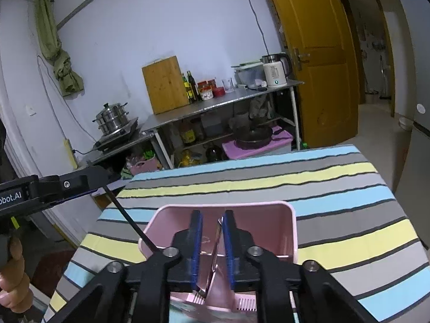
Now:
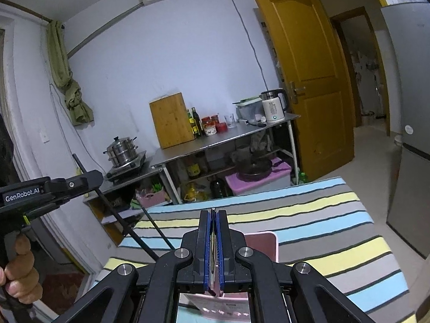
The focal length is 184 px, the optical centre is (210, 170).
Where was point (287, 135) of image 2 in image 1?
[289, 103]
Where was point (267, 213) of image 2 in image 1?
[270, 180]
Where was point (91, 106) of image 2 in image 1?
[81, 75]
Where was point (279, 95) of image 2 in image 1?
[282, 60]
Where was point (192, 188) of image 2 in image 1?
[187, 156]
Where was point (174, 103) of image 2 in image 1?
[168, 66]
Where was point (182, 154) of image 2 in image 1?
[176, 118]
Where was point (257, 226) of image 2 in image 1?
[258, 195]
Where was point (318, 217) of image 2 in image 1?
[333, 187]
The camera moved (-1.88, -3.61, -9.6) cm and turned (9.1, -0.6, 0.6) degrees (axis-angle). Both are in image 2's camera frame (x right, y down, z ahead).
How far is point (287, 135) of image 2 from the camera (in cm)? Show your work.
Same point in image 1: (289, 103)
Lens distortion: too large to triangulate
Estimated depth ≈ 148.3 cm
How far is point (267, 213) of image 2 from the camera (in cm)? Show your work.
Same point in image 1: (270, 180)
Lens distortion: small
Corrected for the turn = (270, 180) rotated by (-9.1, 0.6, -0.6) degrees = (274, 209)
Disparity in x = 274 − 267 = 7 px, too small to triangulate
Estimated depth ≈ 48.9 cm
